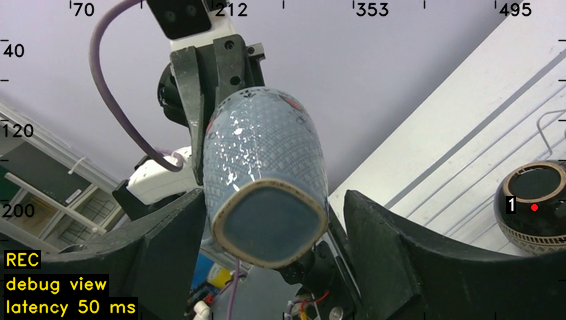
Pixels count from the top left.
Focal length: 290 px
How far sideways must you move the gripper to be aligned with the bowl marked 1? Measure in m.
right: 0.259
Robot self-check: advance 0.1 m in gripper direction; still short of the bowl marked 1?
no
